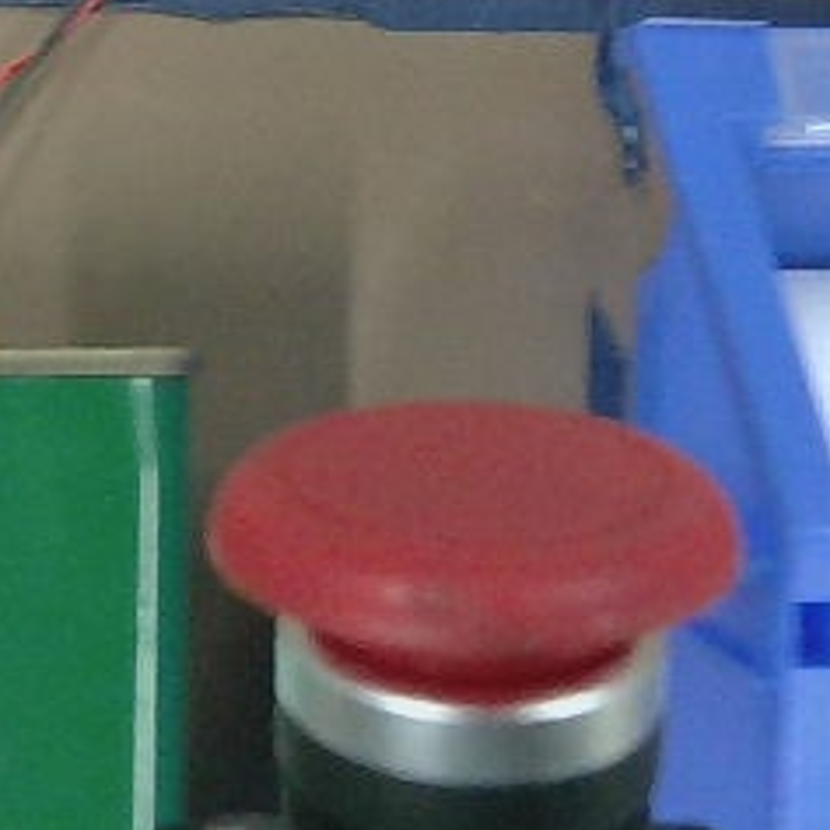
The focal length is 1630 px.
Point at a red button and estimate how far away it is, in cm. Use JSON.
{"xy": [478, 548], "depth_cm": 12.1}
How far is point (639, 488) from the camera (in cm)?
13.2
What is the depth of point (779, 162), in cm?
32.2
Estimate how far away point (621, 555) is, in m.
0.12
